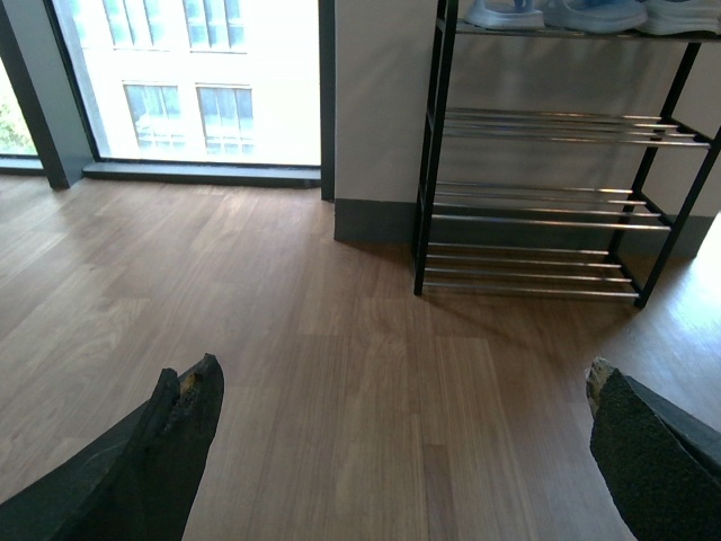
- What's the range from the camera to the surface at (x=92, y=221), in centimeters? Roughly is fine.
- It's 127 centimeters away.
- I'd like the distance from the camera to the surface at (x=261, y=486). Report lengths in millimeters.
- 611 millimeters from the camera.
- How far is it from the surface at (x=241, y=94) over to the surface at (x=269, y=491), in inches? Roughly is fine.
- Best guess: 50 inches.
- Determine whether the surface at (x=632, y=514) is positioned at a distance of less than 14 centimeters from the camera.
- yes
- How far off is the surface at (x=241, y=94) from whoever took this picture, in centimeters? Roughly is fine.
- Approximately 146 centimeters.
